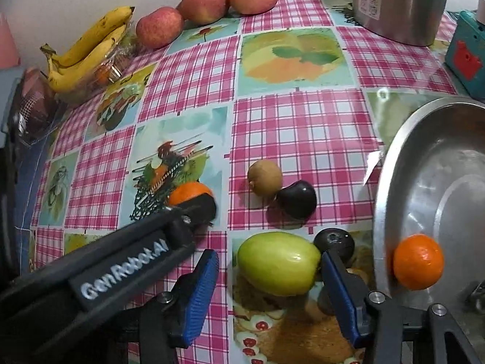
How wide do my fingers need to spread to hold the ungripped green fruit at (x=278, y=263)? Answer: That'd be about 4.9 centimeters.
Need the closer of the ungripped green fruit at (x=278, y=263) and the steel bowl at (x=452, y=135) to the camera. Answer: The ungripped green fruit is the nearer one.
